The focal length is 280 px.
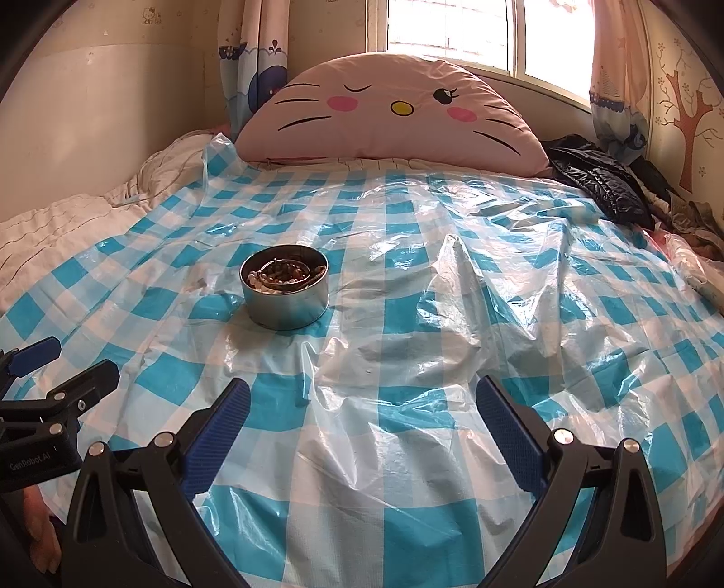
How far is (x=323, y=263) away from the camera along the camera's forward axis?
311 mm

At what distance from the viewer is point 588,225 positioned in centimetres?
52.3

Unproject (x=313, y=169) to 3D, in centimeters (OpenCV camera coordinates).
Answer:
(-15.8, -42.4, 79.9)

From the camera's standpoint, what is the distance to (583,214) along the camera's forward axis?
52.7 centimetres

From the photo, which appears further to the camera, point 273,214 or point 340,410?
point 273,214

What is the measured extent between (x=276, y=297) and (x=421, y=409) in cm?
16.6

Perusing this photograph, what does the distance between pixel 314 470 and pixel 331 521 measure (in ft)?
0.12

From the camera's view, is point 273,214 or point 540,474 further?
point 273,214

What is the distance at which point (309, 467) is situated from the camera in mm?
152

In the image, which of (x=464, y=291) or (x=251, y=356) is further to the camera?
(x=464, y=291)

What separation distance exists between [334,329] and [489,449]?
0.605 feet

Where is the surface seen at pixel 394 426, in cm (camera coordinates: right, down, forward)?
(2.2, 8.5, 18.0)

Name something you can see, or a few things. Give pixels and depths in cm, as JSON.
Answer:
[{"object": "pink cat-face pillow", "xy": [389, 117], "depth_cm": 73.8}]

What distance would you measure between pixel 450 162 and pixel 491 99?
0.32 m

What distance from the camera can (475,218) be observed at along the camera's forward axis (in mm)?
536

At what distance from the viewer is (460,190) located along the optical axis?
64.8 cm

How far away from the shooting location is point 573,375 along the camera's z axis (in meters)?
0.21

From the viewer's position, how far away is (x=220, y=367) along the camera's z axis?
0.23 m
